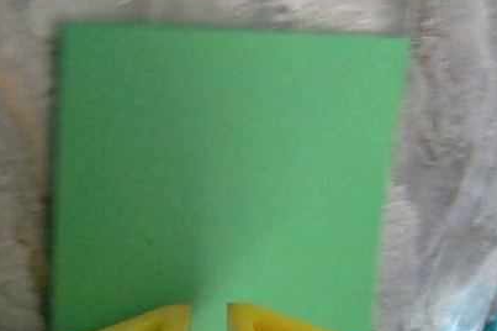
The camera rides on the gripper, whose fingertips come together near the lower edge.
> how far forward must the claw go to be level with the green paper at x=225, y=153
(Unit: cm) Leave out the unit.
0.9
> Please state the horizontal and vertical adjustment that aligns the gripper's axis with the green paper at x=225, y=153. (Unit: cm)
right: 0.3; up: 3.3
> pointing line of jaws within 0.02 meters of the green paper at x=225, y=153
nope
